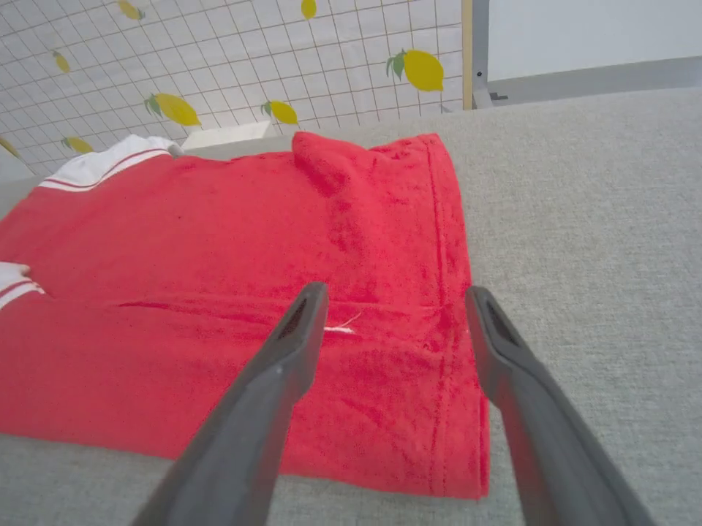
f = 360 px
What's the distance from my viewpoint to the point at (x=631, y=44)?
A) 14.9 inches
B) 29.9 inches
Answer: B
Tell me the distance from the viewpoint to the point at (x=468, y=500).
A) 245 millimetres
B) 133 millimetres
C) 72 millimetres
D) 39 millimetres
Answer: B
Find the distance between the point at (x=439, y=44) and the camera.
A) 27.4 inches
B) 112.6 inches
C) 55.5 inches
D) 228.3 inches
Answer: A
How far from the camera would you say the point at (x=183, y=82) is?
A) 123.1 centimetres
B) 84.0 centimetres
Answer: B
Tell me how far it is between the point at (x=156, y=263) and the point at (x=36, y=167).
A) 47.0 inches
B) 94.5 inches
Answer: A
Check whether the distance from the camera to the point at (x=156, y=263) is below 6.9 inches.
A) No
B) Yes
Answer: A
